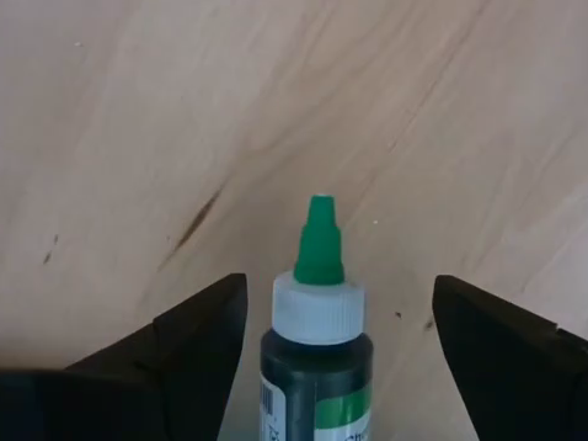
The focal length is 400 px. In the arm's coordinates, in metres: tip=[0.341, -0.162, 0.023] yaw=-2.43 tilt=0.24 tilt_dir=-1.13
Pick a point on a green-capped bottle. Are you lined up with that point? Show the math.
Green-capped bottle: pixel (317, 330)
Going straight down, the gripper lands at: (339, 292)
Gap right in the image ≈ -0.007 m
Gap up in the image ≈ -0.007 m
Image right, in the arm's axes = (cos(yaw), sin(yaw)) = (cos(-2.43), sin(-2.43)) = (-0.757, -0.653)
Image up, in the arm's axes = (-sin(yaw), cos(yaw)) = (0.653, -0.757)
Move = gap right · image right + gap up · image up = -0.007 · (-0.757, -0.653) + (-0.007) · (0.653, -0.757) = (0.001, 0.010) m
New position = tip + move = (0.341, -0.162) + (0.001, 0.010) = (0.342, -0.152) m
Distance to move = √(0.001² + 0.010²) = 0.010 m
Lined up (within 0.02 m)? 0.010 < 0.02, so yes
